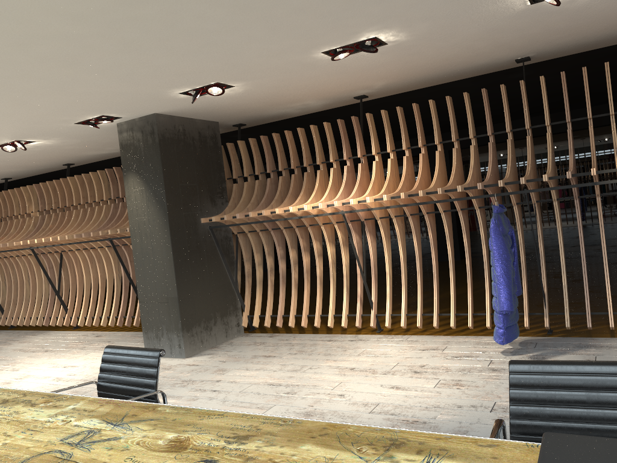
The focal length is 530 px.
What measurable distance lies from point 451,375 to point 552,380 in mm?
2710

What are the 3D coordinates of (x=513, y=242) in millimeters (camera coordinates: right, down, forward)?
(1951, 193, 5080)

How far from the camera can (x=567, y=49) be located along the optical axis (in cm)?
532

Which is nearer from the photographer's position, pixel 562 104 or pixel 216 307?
pixel 216 307

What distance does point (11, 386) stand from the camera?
224 inches

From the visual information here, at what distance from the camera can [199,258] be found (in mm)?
6373

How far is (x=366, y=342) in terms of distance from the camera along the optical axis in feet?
18.9

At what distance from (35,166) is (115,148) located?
1.87m

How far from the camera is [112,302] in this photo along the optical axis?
1203 cm

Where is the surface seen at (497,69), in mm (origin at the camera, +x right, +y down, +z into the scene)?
(2053, -1665, 5806)

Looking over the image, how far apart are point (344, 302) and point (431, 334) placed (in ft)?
3.50

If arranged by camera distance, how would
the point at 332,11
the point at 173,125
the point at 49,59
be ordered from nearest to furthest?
the point at 332,11, the point at 49,59, the point at 173,125

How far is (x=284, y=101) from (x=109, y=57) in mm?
2538

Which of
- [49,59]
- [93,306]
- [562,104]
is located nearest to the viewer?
[49,59]

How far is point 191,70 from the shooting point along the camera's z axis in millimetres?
4524

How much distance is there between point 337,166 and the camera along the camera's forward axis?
646cm

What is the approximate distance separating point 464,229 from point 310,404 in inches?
103

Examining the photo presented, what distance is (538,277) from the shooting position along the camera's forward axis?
8713 millimetres

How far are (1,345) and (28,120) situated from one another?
434 centimetres

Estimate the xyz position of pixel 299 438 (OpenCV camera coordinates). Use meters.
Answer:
(-0.03, 0.69, 1.72)

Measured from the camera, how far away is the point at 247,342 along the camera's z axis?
21.1 feet

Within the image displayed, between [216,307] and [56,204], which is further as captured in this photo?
[56,204]

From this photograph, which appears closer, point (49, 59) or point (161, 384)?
point (49, 59)
